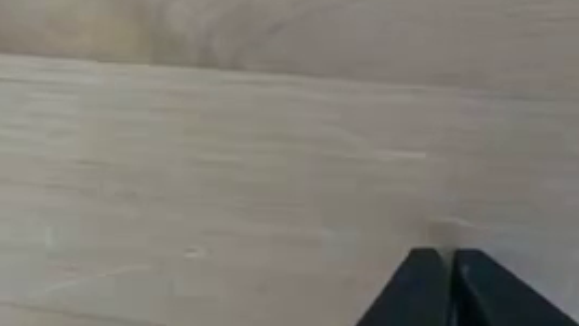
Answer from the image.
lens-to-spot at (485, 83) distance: 9.9cm
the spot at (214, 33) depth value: 11.2cm
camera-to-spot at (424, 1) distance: 10.0cm
